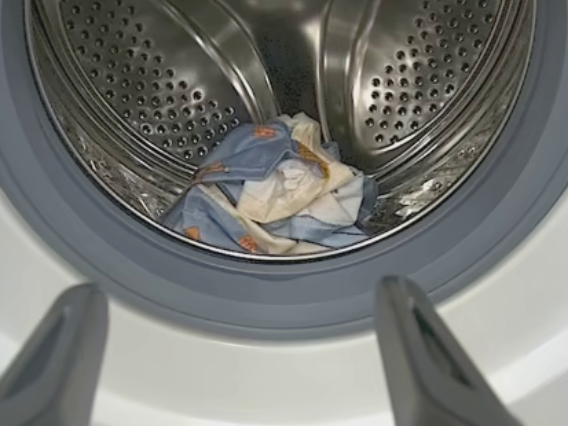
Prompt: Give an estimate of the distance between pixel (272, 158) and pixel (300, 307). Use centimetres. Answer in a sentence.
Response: I get 13.4 cm.

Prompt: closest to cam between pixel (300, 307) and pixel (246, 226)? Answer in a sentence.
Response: Pixel (300, 307) is nearer.

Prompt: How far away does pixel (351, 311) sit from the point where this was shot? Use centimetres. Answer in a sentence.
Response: Its depth is about 39.0 cm.

